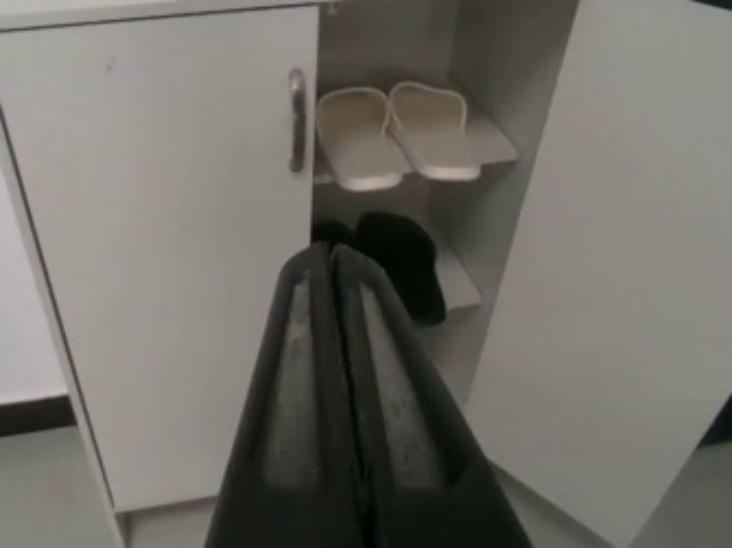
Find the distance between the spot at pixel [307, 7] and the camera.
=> 0.601 metres
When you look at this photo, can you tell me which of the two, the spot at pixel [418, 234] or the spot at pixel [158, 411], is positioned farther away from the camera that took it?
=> The spot at pixel [418, 234]
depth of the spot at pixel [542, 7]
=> 0.808 metres
